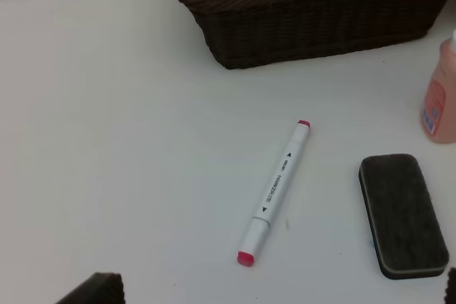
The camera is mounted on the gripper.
If pixel rows were numbered from the bottom of the photo upward, which of the pink plastic bottle at <453, 87> or the flat black felt eraser would sit on a higher-numbered row? -> the pink plastic bottle
If this image were projected onto a see-through screen, is the pink plastic bottle at <453, 87> on the left or right for viewers behind the screen? -> left
To set a sponge in the same half of the image as the part of the dark olive wicker basket at <330, 21>, should the robot put it in the right or left half? -> right
If only the left half of the picture were kept, would the pink plastic bottle at <453, 87> be cropped out? -> yes
